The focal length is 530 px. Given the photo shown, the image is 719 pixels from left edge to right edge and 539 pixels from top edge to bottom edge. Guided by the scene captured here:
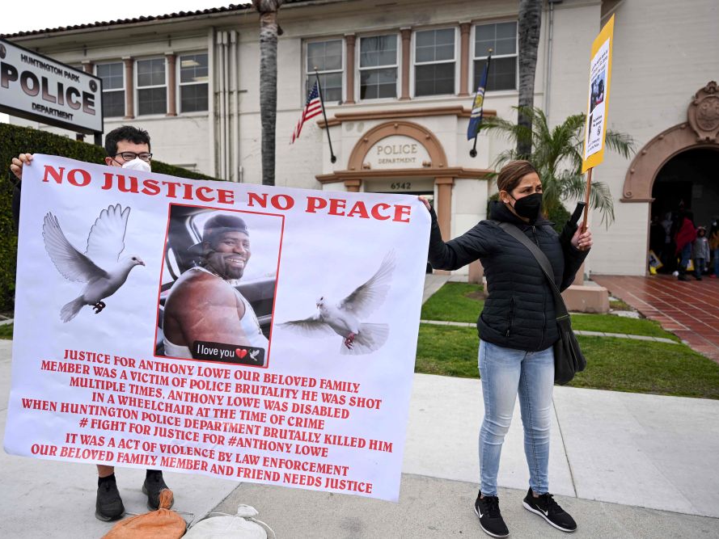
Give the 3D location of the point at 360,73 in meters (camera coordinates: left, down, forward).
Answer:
(-0.02, -5.83, 15.68)

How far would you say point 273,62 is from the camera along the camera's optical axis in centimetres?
1194

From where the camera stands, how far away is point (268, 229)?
255cm

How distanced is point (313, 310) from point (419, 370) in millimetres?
3603

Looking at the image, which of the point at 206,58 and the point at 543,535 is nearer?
the point at 543,535

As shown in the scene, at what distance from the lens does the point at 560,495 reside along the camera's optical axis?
3.17m

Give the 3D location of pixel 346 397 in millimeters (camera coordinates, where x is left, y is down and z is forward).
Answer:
(61, 603, 2466)

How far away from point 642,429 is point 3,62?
10.2 metres

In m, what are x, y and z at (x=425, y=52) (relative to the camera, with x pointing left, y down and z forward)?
(-1.89, -6.31, 15.31)

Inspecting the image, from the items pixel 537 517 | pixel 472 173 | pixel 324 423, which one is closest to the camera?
pixel 324 423

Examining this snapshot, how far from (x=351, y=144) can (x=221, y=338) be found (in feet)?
42.8

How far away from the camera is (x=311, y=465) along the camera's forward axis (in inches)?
96.7

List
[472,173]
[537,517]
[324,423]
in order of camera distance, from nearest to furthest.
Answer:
[324,423]
[537,517]
[472,173]

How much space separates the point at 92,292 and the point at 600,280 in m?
14.2

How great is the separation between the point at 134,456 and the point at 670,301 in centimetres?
1127

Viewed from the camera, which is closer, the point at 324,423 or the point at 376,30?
the point at 324,423

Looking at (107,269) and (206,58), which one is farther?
(206,58)

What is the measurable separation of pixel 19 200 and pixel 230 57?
49.9ft

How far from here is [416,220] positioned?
2560mm

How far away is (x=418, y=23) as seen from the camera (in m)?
15.1

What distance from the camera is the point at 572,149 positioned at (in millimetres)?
10183

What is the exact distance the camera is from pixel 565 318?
2.84 meters

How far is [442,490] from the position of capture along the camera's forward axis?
3201 mm
